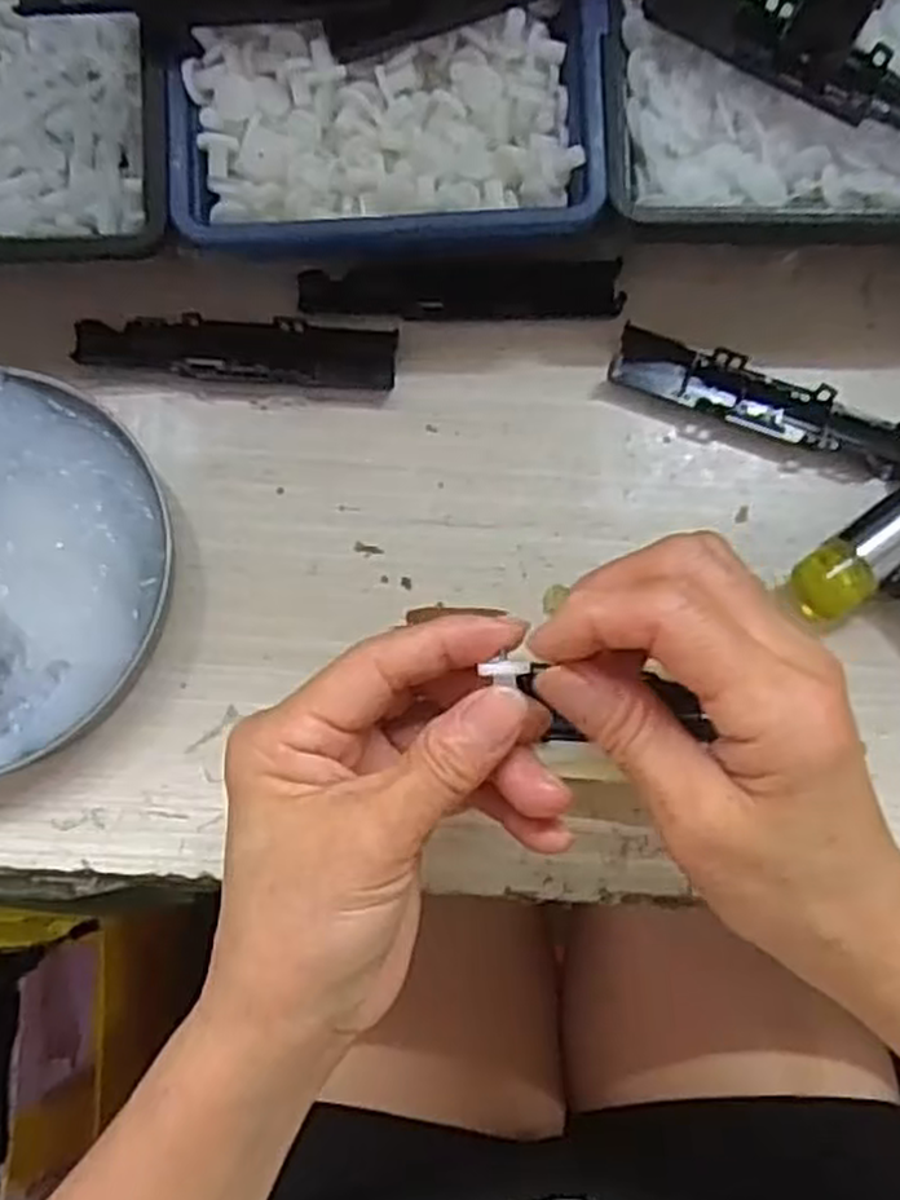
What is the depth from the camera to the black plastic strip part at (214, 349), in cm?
35.7
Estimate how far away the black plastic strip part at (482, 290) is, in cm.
36.1
